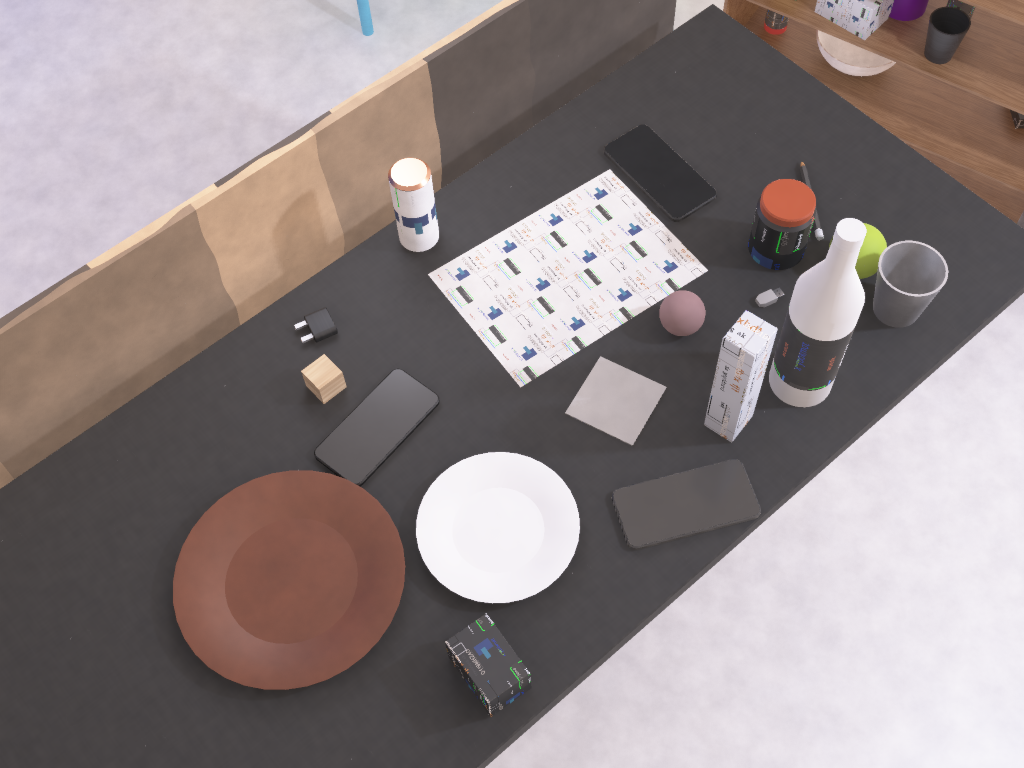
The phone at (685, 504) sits 1.4 metres from the camera.
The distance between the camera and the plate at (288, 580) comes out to 1.4 metres.
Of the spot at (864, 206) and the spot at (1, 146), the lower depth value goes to the spot at (864, 206).
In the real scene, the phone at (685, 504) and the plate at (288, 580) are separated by 0.5 metres, point to point.
